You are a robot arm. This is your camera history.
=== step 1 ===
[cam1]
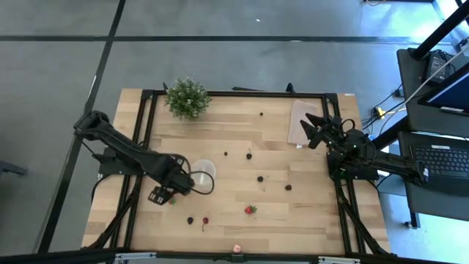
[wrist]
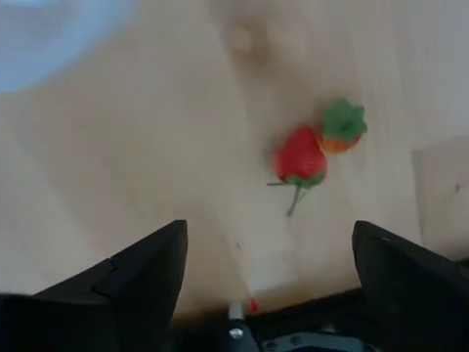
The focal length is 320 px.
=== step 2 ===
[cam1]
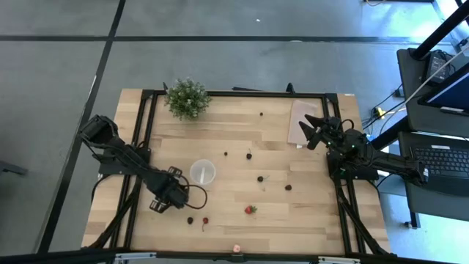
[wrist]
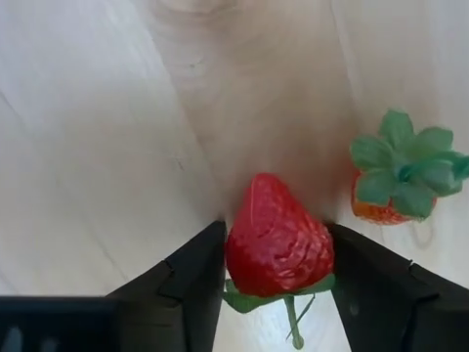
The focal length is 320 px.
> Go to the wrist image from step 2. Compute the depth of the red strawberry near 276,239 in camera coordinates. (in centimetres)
approximately 8.3cm
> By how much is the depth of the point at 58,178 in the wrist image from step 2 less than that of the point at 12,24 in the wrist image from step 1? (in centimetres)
7.4cm
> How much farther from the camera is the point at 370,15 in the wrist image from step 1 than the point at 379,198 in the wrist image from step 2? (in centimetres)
9.2cm
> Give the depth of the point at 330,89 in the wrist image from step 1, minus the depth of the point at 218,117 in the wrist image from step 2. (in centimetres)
10.0cm
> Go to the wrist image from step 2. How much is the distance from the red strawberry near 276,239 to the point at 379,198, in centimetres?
approximately 2.8cm
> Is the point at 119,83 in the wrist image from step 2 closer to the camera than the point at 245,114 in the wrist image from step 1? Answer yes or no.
yes
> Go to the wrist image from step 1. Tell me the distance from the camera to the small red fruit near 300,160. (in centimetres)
approximately 18.2cm
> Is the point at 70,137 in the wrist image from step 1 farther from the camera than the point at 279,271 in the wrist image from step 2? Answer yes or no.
yes
